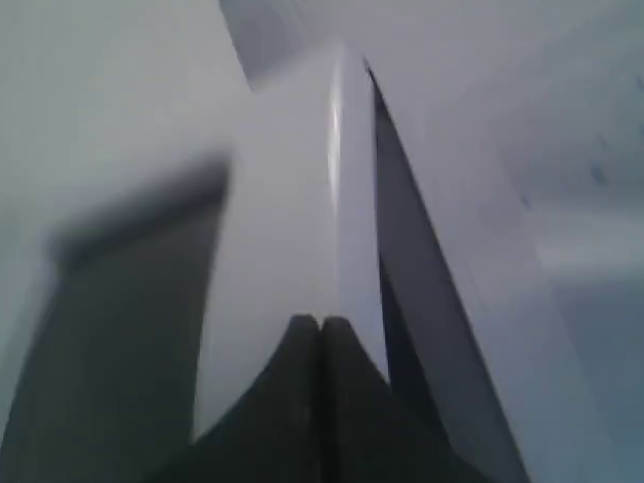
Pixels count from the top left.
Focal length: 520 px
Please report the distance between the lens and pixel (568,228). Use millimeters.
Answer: 535
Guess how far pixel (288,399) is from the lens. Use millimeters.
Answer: 83
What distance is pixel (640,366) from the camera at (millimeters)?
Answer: 524
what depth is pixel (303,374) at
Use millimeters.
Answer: 91
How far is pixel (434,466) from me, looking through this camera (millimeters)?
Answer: 67
